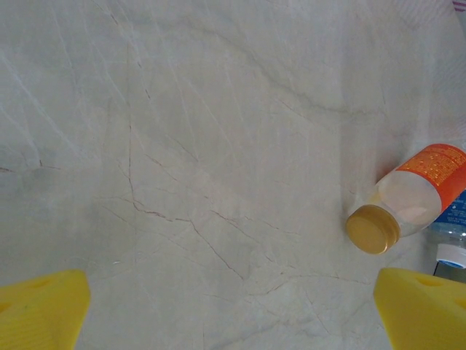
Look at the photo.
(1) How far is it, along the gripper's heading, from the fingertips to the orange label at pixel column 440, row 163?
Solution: 0.183 m.
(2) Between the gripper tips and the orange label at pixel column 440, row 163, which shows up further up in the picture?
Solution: The orange label at pixel column 440, row 163.
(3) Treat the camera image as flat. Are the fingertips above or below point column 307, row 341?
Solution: Above.
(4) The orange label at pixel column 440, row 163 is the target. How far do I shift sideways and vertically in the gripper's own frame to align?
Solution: Right by 0.205 m, then down by 0.037 m.
